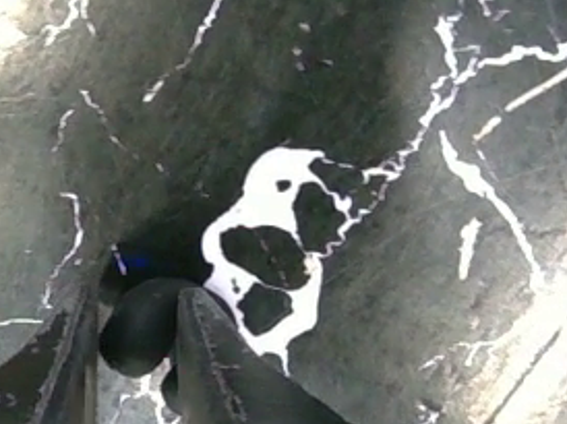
1. What's the distance to the spot at pixel column 234, row 288 from the camera position? A rough figure will do.
I'd estimate 154 millimeters.
2. Give me the depth of the spot at pixel column 63, row 292. A rough figure will do.
It's 154 millimeters away.
3. How far is the spot at pixel column 412, row 344 from where the picture was taken? A rough figure will do.
157 millimeters from the camera.
4. How far does the spot at pixel column 147, row 261 lie from the point of view of this shot? A rough figure will do.
Roughly 152 millimeters from the viewpoint.
